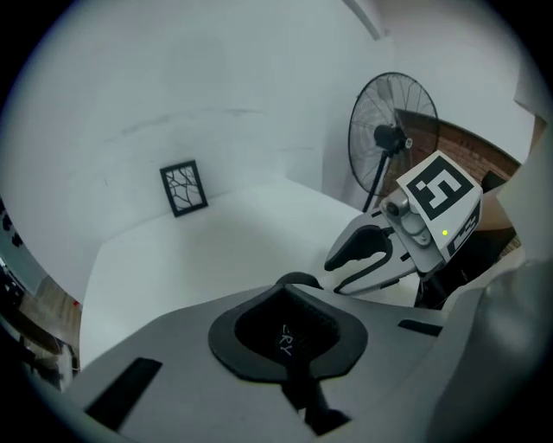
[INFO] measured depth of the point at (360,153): 64.4 centimetres
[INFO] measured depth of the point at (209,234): 29.4 centimetres
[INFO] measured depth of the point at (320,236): 30.3 centimetres
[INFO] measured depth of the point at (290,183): 56.4 centimetres
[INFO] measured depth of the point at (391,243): 12.2 centimetres
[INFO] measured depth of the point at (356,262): 24.2 centimetres
